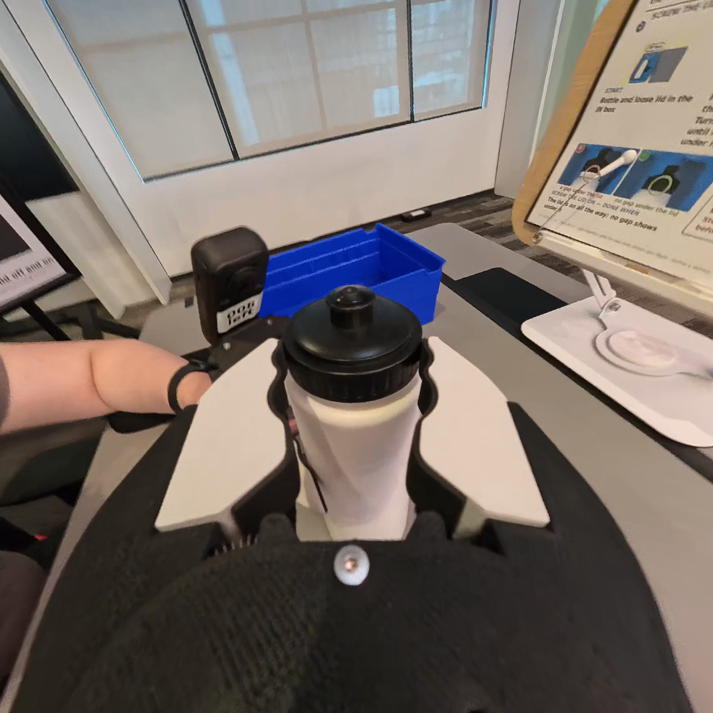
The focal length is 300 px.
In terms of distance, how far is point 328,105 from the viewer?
239.0cm

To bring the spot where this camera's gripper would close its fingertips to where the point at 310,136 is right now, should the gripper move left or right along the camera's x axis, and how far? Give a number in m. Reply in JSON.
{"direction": "left", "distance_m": 0.379}

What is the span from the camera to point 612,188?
0.913 feet

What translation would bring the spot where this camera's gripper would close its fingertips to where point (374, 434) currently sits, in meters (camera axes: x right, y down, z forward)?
(0.010, 0.042, -0.007)

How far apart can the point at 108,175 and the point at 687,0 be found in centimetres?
296.3

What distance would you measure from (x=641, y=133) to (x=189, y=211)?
2.864 metres

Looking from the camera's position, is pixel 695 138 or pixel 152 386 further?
pixel 152 386

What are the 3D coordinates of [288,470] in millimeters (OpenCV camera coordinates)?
(-16, 28, 73)

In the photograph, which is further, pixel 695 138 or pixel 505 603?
pixel 695 138

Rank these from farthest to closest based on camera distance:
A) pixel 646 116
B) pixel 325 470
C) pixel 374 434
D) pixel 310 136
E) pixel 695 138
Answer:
pixel 310 136, pixel 646 116, pixel 695 138, pixel 325 470, pixel 374 434

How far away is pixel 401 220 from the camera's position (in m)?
3.021

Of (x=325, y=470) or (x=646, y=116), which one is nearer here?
(x=325, y=470)

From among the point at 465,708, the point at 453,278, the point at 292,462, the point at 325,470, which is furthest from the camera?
the point at 453,278

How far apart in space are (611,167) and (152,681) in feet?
1.331

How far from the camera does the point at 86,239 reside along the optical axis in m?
2.136

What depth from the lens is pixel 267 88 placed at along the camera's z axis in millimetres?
2217

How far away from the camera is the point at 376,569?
50 millimetres

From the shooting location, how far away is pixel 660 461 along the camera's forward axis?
27.2cm

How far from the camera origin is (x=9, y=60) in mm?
1484

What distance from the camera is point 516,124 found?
107.37 inches

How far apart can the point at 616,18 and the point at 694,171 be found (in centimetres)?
17.2

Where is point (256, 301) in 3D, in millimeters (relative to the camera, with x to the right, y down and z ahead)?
(-78, -42, 232)

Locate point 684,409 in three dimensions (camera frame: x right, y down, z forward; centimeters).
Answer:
(33.1, 5.3, 30.2)

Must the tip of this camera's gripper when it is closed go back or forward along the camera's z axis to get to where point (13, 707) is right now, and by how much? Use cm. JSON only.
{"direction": "back", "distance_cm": 10.6}

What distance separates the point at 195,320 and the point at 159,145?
2.420 m

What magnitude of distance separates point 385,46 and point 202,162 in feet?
5.482

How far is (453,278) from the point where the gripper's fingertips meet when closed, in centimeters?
48.3
